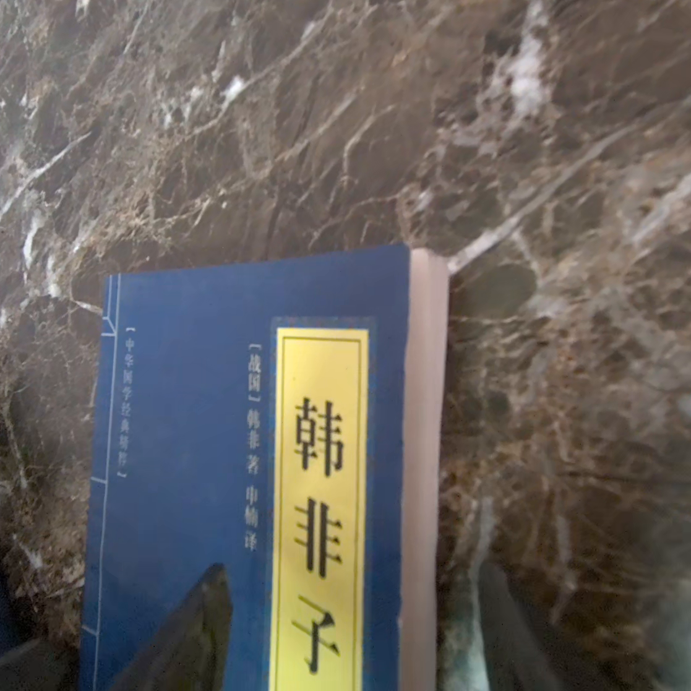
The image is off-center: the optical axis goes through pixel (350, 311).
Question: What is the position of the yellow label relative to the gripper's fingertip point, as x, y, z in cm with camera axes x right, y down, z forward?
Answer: [-0.6, -2.6, 0.7]

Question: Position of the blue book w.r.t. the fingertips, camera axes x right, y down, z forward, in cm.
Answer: [-2.0, -3.6, 1.6]

